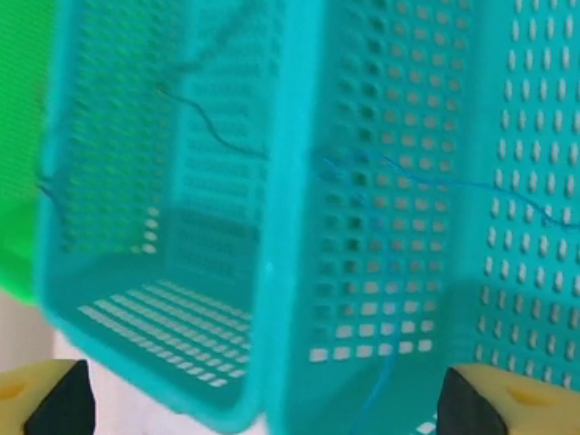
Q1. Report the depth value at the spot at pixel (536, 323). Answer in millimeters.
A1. Close to 308 mm.

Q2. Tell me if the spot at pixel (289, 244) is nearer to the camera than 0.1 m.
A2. no

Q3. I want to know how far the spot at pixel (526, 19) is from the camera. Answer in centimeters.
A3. Close to 30.8 cm.

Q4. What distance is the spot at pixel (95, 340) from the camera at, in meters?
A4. About 0.411 m.

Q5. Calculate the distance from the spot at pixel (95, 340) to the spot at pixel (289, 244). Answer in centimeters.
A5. The distance is about 19.2 cm.

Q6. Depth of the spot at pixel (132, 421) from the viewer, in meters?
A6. About 0.578 m.

